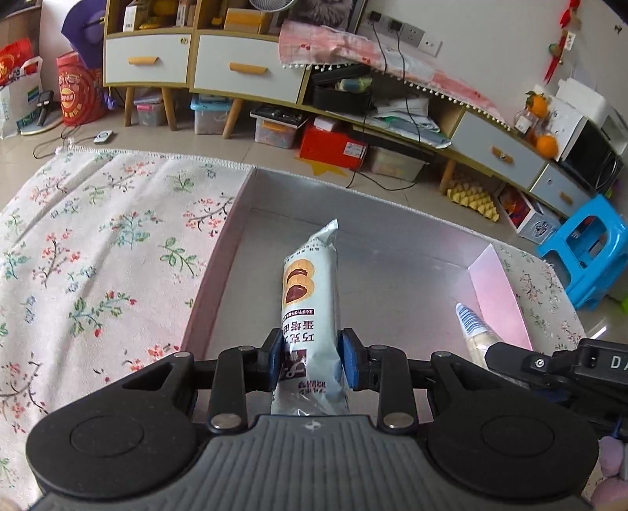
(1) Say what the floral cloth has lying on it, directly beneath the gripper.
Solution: An open box with pinkish sides is on the floral cloth.
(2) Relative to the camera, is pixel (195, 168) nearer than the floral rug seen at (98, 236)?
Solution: No
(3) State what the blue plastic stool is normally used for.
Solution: It is normally used for sitting on.
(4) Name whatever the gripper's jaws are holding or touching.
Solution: A white snack packet
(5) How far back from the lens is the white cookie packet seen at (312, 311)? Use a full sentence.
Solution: The distance from the camera to the white cookie packet seen at (312, 311) comes out to 14.4 cm.
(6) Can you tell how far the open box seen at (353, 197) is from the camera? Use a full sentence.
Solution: Seen from the camera, the open box seen at (353, 197) lies at a depth of 24.7 cm.
